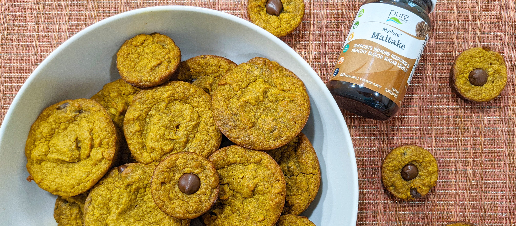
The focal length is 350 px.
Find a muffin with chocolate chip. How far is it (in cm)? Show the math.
Position in the image: (184, 185)
Opposite edges: (152, 196), (218, 174)
Size in the image = sqrt((218 - 152)^2 + (196 - 174)^2) = 70 px
Physical size ≈ 4.8 cm
Distance = focal length * physical size / size in the image = 350 * 4.8 / 70 = 24.0 cm
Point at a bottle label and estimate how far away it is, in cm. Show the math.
Position in the image: (382, 49)
Opposite edges: (360, 84), (407, 10)
Size in the image = sqrt((407 - 360)^2 + (84 - 10)^2) = 88 px
Physical size ≈ 6.6 cm
Distance = focal length * physical size / size in the image = 350 * 6.6 / 88 = 26.2 cm
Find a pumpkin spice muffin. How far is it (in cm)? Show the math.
Position in the image: (70, 147)
Opposite edges: (42, 188), (99, 104)
Size in the image = sqrt((99 - 42)^2 + (188 - 104)^2) = 102 px
Physical size ≈ 7.6 cm
Distance = focal length * physical size / size in the image = 350 * 7.6 / 102 = 26.1 cm
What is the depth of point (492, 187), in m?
0.322
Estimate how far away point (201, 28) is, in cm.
27.1
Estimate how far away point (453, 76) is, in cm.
31.0
